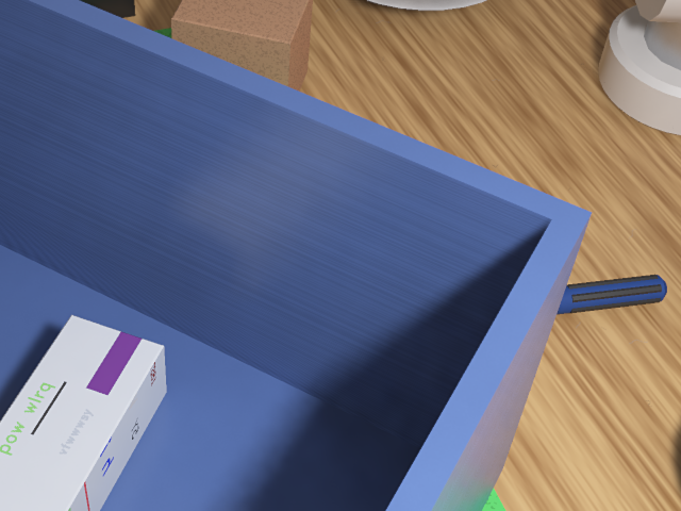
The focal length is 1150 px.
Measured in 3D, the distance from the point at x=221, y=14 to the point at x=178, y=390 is 21.8 cm.
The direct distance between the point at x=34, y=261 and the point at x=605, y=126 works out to 34.5 cm.
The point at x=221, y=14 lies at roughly 63.6 cm from the camera.
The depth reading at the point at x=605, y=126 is 69.9 cm.
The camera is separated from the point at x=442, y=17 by 75.8 cm.
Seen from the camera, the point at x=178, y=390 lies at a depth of 53.9 cm.
